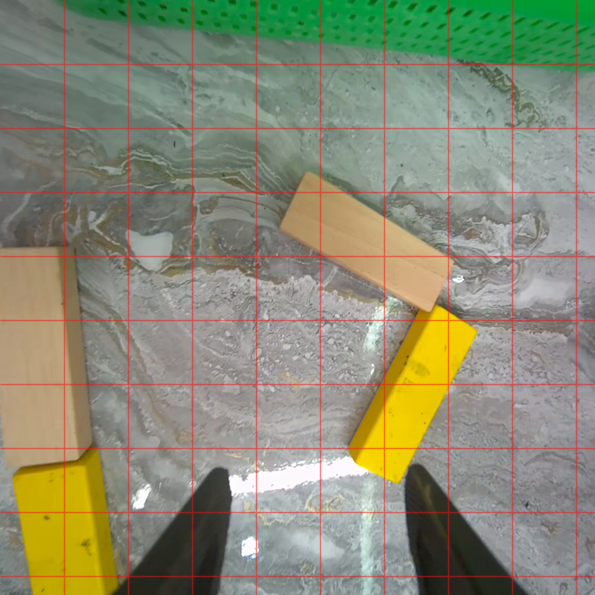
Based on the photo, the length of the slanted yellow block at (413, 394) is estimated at 3.6 inches.
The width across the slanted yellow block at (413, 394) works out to 1.3 inches.
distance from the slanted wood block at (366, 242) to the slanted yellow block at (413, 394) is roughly 3.2 inches
